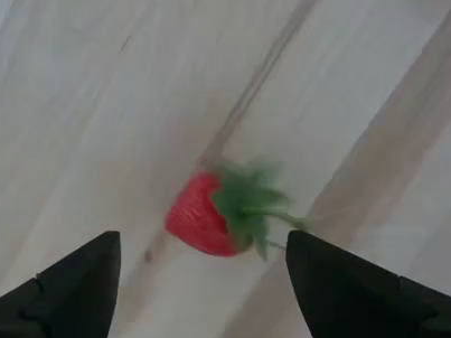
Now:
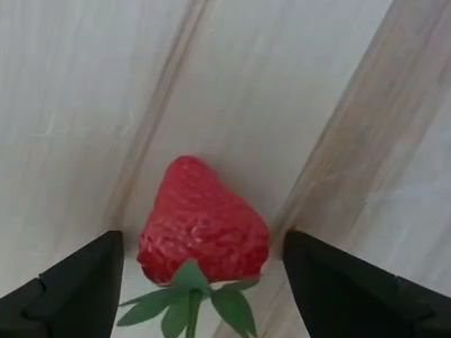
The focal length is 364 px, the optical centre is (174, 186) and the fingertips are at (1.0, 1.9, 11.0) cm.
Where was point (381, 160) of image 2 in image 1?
[370, 205]
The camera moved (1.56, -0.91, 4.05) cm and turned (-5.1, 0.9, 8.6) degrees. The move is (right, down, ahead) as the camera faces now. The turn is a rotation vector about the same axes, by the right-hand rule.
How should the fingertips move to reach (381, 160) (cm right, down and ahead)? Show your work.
Same point in image 1: (370, 205)
Lens distortion: small
With the camera's turn undone = (370, 205) rotated by (5.1, -0.9, -8.6) degrees = (361, 144)
Parallax in x = 361 - 381 = -20 px
Pixels from centre = 361 - 174 = 187 px
Depth = (focal length * move right - pixels from centre * move ahead) / parallax = (364 * 1.56 - 187 * 4.05) / (-20) = (567.84 - 757.35) / (-20) = -189.51 / (-20) = 9.5 cm
Right of the camera = (x - centre x) * depth / focal length = (381 - 174) * 9.5 / 364 = 5.4 cm
Down from the camera = (y - centre y) * depth / focal length = (160 - 186) * 9.5 / 364 = -0.7 cm
From the fingertips = (right, down, depth) - fingertips = (5.4, -0.7, 9.5) - (1.0, 1.9, 11.0) = (4.4, -2.6, -1.5) cm
Is that point where the fingertips would close? no
